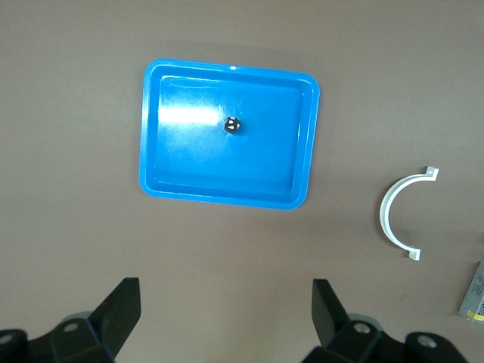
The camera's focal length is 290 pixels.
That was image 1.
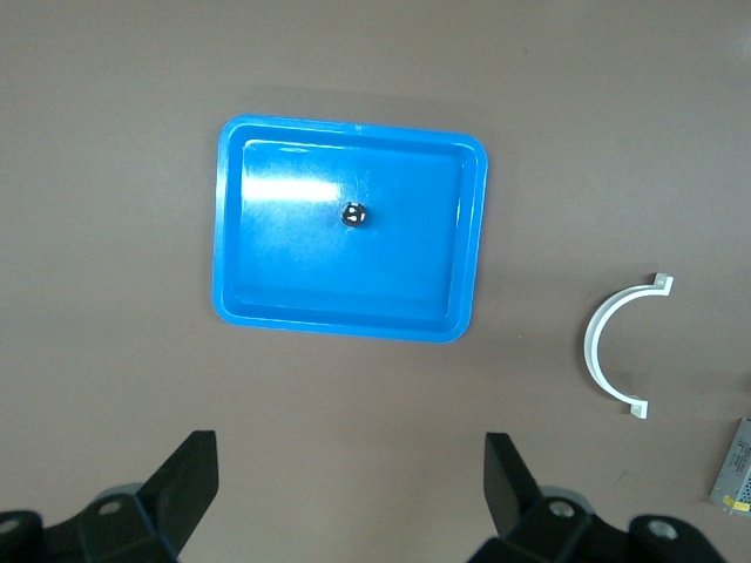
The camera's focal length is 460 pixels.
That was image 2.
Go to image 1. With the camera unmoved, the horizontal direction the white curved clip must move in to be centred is left.
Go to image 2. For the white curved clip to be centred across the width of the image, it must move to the left.
